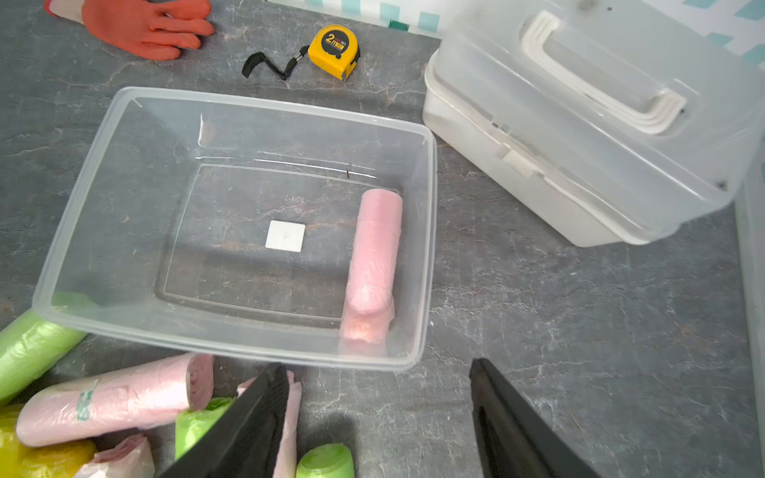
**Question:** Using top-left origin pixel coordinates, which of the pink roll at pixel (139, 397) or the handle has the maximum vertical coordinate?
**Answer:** the pink roll

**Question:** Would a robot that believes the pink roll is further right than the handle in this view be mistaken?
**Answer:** yes

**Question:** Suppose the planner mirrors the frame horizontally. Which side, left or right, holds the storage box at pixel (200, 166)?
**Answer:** right

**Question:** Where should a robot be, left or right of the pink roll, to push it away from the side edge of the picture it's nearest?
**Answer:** left

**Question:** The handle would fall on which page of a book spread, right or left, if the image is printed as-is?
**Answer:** right

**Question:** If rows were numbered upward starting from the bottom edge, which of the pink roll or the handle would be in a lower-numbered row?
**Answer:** the pink roll

